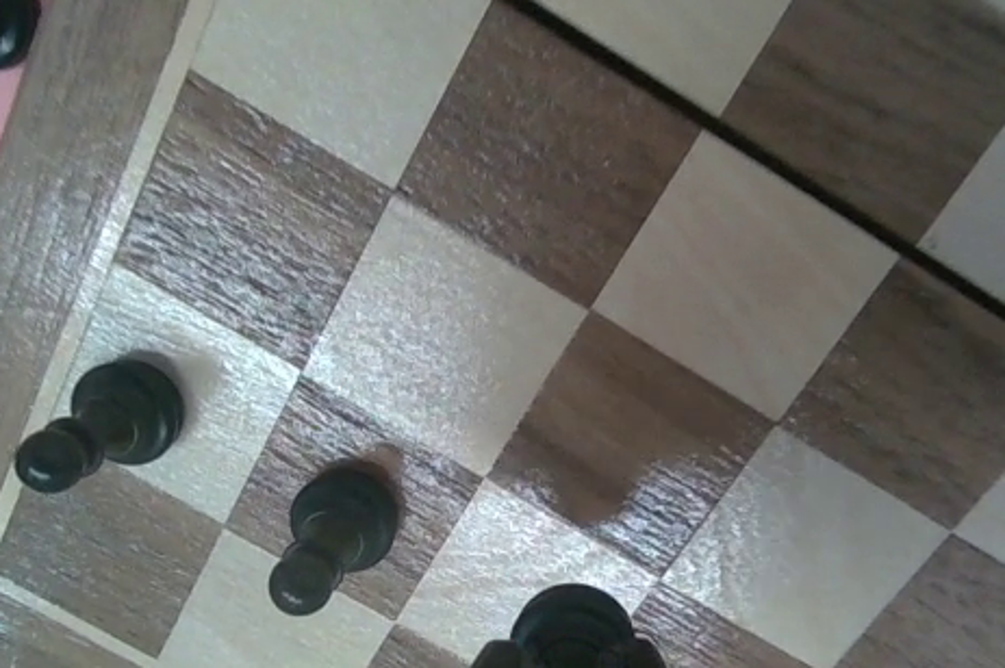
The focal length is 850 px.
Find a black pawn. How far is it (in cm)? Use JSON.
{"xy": [124, 417], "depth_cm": 11.8}
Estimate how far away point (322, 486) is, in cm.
12.4
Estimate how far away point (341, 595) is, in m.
0.14
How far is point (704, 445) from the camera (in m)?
0.12
